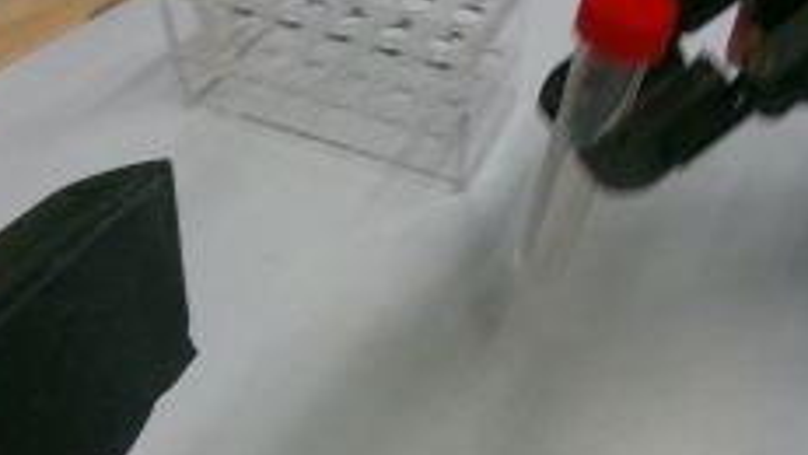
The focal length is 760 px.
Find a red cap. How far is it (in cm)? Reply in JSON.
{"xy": [627, 5], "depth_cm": 16.3}
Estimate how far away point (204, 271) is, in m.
0.315
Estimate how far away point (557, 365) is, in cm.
29.2
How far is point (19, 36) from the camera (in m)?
0.458
